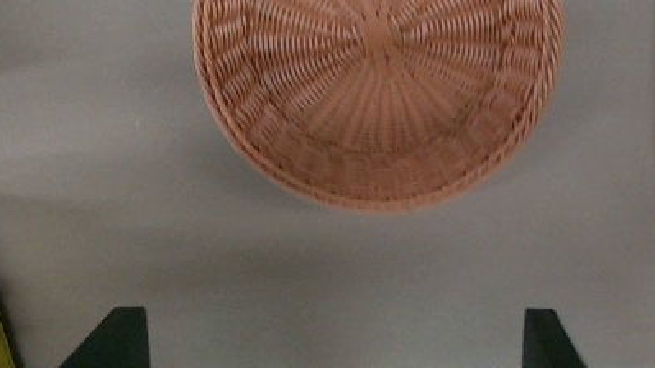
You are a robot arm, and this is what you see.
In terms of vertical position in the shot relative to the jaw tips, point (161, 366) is further down.
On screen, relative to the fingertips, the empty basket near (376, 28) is higher.
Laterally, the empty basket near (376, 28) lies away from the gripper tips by 4 mm to the right.
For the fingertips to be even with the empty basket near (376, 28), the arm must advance 398 mm.
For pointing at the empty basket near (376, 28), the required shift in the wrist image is up.
